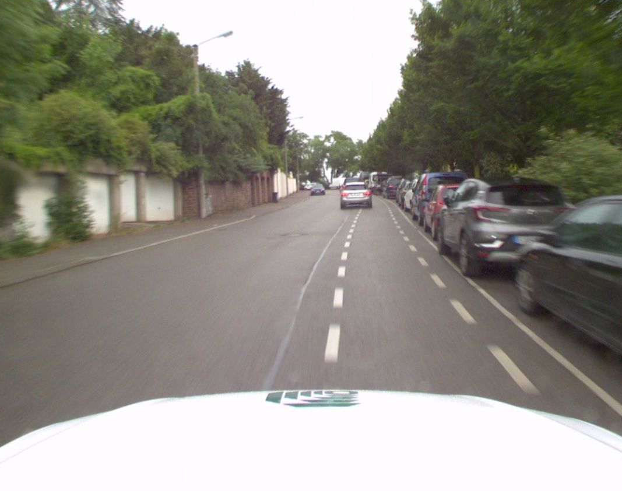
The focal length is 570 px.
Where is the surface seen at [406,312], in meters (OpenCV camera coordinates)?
(1.11, 0.74, 6.72)

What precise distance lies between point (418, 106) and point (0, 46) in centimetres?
1668

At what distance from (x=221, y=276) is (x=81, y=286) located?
2.13 m

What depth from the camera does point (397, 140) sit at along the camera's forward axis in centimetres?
4382

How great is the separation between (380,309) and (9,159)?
1201 centimetres

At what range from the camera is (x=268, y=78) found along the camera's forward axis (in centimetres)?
5483

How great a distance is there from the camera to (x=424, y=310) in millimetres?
6770

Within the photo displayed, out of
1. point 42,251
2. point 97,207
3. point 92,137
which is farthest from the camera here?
point 97,207

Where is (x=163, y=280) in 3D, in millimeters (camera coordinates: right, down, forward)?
(-2365, 525, 9128)

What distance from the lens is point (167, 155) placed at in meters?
24.2

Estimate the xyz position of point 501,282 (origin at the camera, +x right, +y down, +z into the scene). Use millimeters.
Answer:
(2786, 515, 8482)

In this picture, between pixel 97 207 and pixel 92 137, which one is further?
pixel 97 207

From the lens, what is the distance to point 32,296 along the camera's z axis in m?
8.10

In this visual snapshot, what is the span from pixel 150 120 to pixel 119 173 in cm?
732

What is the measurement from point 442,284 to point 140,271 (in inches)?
205

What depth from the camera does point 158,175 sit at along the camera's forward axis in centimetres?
2545

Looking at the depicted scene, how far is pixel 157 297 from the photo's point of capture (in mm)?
7779

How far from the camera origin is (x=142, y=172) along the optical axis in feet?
78.1

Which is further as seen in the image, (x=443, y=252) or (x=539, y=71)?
(x=539, y=71)

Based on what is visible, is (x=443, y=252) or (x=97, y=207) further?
(x=97, y=207)

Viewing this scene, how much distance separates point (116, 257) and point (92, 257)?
0.76 m

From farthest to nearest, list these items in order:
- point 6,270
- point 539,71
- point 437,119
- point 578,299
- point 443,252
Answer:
1. point 437,119
2. point 539,71
3. point 443,252
4. point 6,270
5. point 578,299

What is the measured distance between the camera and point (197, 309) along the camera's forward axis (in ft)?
23.0
